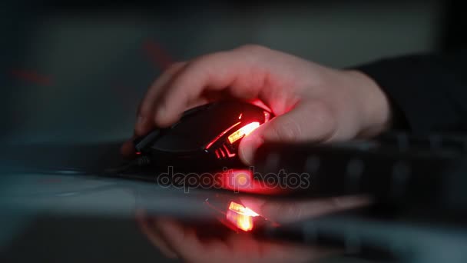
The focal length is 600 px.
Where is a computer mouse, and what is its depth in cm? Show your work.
Pixel: (203, 136)
Edge pixels: (138, 154), (272, 114)
Size in the image = √((272 - 138)² + (154 - 114)²) = 140 px
True size ≈ 10.0 cm
Distance from the camera = focal length × true size / size in the image = 600 × 10.0 / 140 = 42.9 cm
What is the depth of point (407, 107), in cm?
56.1
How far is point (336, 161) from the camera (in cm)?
34.9
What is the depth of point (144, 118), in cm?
49.7
